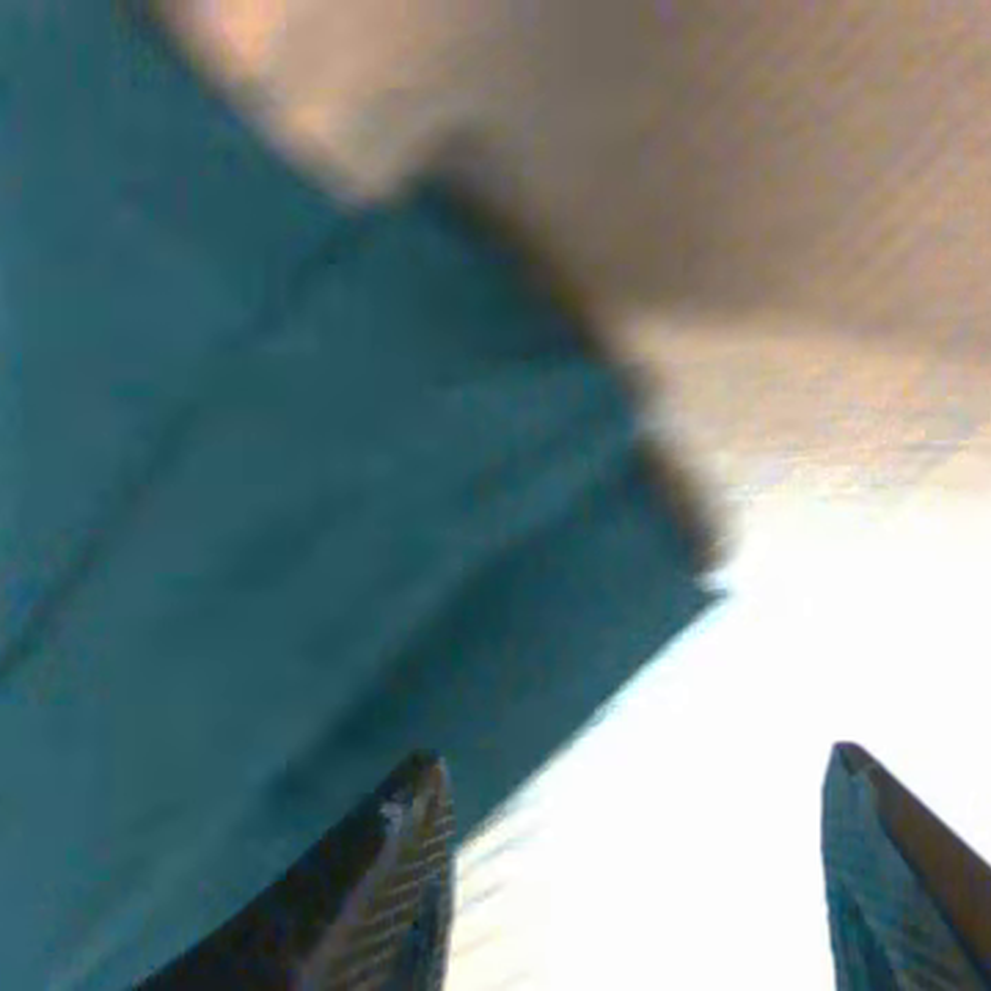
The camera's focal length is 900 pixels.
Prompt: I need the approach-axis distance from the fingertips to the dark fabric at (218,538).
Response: roughly 102 millimetres

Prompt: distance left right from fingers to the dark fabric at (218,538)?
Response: 91 millimetres to the left

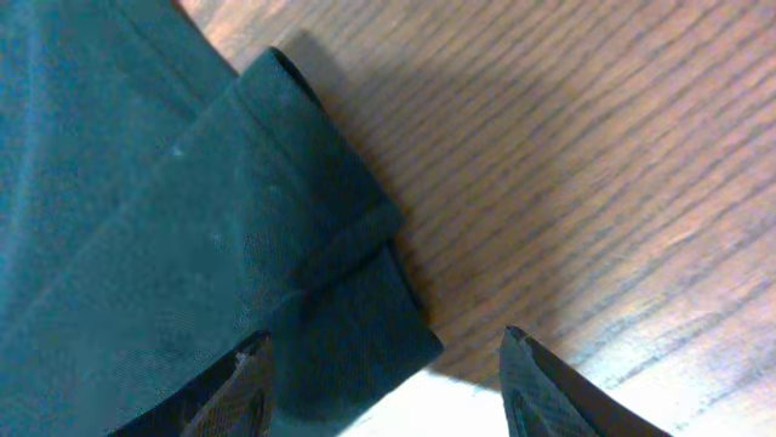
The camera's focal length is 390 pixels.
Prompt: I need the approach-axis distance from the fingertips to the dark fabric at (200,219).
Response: roughly 47 millimetres

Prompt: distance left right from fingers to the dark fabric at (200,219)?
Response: 62 millimetres to the left

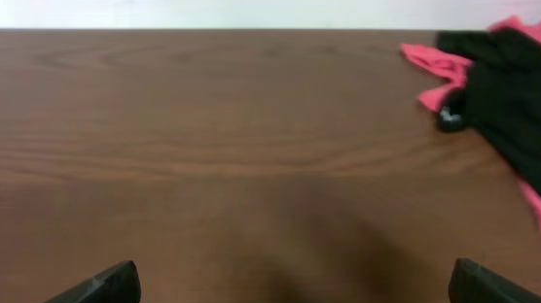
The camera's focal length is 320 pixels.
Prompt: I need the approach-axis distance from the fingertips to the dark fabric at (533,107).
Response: roughly 271 millimetres

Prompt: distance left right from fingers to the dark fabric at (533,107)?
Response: 263 millimetres to the right

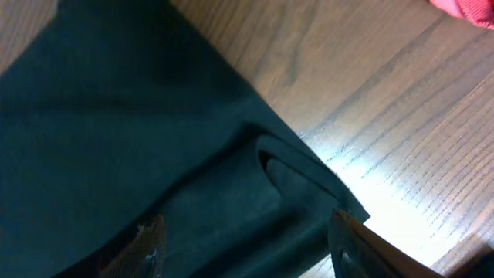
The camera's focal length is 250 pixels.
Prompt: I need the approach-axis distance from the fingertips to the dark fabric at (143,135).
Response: roughly 96 millimetres

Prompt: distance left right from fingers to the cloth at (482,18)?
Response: 139 millimetres to the right

